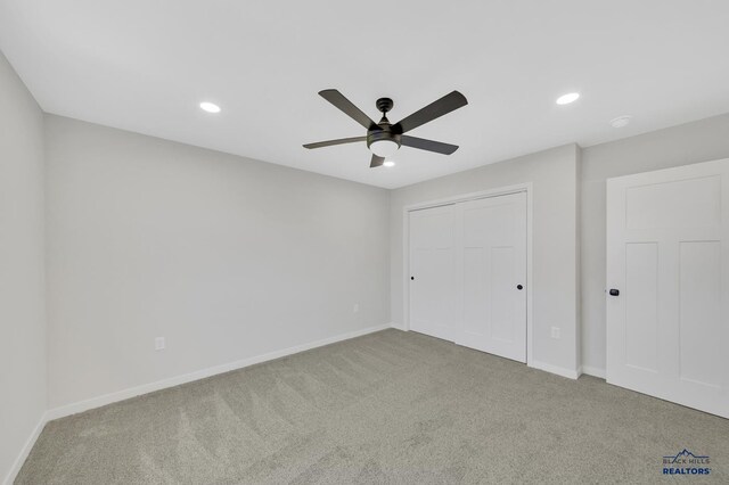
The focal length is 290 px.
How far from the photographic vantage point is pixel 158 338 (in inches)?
110

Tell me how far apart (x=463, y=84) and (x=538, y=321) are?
2.72m

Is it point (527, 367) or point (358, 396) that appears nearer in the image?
point (358, 396)

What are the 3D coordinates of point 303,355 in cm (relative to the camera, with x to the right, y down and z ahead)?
(-78, 145, 365)

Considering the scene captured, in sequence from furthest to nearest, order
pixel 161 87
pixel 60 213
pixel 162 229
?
pixel 162 229
pixel 60 213
pixel 161 87

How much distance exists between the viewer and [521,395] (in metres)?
2.64

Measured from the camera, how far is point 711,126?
8.04ft

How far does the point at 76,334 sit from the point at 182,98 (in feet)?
7.07

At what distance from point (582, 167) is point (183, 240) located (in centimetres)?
433

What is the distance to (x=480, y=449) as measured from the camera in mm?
1927

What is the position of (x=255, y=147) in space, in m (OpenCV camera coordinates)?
(-1.19, -1.04, 3.11)

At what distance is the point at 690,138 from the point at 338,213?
149 inches

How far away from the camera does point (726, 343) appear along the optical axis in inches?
89.7

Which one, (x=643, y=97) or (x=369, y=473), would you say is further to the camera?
(x=643, y=97)

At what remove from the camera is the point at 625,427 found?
7.05 feet

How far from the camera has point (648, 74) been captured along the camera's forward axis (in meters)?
1.84

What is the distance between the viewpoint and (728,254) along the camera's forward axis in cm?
227

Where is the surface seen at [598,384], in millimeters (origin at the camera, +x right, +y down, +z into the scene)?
(2313, 1401, 2818)

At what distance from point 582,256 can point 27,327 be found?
4.82m

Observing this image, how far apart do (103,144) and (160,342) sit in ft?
6.25

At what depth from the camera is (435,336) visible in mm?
4410

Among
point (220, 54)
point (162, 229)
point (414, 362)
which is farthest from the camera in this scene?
point (414, 362)
